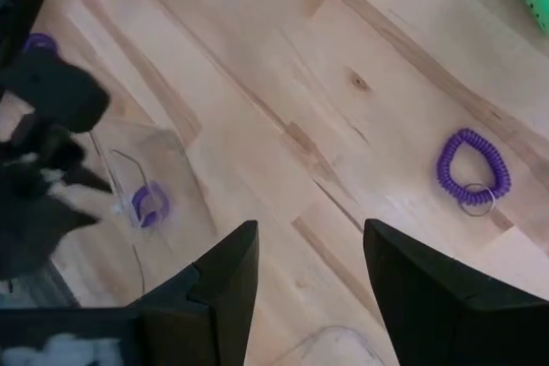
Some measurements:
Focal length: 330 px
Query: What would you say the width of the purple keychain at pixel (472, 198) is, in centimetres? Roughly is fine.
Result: around 5 cm
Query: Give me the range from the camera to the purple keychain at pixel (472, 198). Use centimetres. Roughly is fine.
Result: around 24 cm
